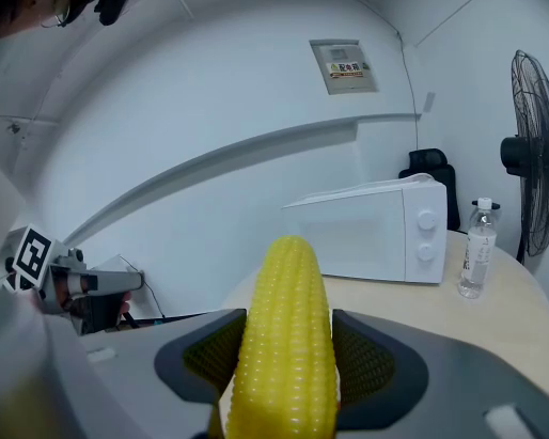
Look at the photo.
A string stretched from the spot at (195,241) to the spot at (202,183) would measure 0.5m.
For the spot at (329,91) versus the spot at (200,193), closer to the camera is the spot at (329,91).
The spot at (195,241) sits 1.4m from the camera.
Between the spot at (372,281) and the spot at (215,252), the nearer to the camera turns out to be the spot at (372,281).
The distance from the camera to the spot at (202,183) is 1.3m.
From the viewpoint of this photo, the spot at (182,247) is 1.5m away.
